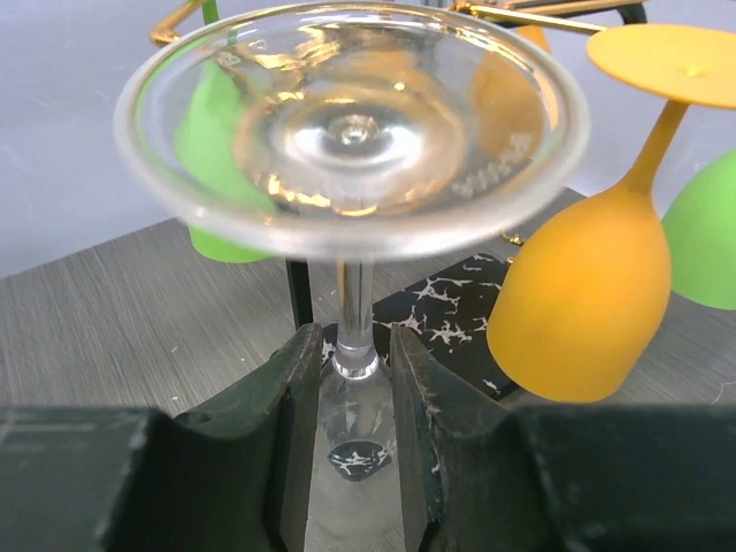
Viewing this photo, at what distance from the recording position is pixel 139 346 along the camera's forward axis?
432 mm

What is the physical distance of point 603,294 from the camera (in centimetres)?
20.0

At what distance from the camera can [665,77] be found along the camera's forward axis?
147 mm

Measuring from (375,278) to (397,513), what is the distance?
24.3 cm

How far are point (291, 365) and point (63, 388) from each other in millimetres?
392

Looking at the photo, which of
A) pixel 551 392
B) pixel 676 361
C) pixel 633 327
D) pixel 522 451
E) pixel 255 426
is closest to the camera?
pixel 522 451

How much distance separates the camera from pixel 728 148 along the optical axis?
18.46 inches

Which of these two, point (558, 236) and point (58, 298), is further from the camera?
point (58, 298)

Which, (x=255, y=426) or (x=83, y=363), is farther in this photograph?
(x=83, y=363)

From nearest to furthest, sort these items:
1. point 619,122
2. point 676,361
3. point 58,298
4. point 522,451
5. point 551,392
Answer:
point 522,451 → point 551,392 → point 676,361 → point 58,298 → point 619,122

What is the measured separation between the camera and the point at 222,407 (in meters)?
0.080

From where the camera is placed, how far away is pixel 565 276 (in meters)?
0.206

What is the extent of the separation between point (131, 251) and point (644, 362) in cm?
55.9

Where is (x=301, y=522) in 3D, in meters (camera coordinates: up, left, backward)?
(-0.054, 0.013, -0.100)

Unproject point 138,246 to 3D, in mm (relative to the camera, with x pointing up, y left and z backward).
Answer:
(42, 271, -546)

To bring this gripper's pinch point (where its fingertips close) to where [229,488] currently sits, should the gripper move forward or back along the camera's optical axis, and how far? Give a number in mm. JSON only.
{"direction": "back", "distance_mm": 96}

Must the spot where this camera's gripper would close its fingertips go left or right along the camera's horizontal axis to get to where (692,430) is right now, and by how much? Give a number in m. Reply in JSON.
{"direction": "right", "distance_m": 0.027}

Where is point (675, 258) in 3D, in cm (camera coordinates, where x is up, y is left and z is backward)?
(1.6, -21.3, -30.3)

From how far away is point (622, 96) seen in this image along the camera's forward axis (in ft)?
1.751

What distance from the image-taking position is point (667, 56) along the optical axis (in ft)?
0.527

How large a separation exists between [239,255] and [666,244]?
24.7 centimetres

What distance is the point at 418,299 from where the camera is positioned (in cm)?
44.2

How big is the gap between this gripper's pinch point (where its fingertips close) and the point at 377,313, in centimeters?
28.2

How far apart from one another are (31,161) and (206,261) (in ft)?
0.763

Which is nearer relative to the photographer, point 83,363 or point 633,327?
point 633,327

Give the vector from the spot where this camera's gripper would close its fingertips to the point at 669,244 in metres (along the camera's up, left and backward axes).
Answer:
(0.043, -0.213, -0.157)

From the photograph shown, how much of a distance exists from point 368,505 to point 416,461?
272mm
